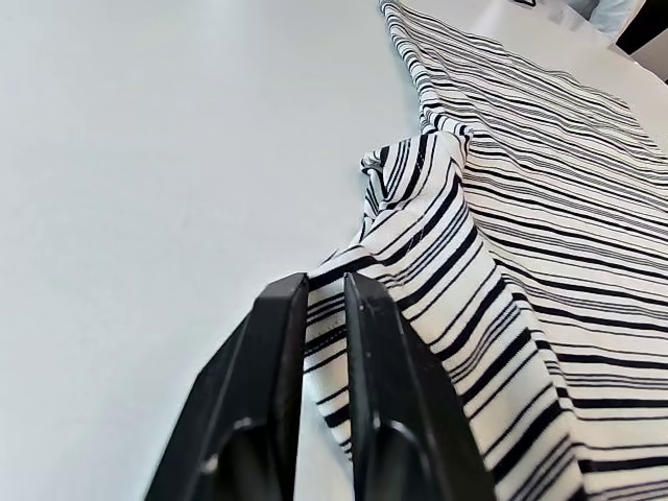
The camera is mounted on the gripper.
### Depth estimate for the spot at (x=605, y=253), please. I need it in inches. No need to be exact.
7 in.

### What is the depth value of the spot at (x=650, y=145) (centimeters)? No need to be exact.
35 cm.

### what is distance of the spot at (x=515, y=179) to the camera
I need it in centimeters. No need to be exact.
20 cm.

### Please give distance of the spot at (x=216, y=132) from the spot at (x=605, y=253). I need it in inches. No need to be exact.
9 in.

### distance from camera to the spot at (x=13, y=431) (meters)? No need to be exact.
0.07 m.

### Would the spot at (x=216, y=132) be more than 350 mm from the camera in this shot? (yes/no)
No.

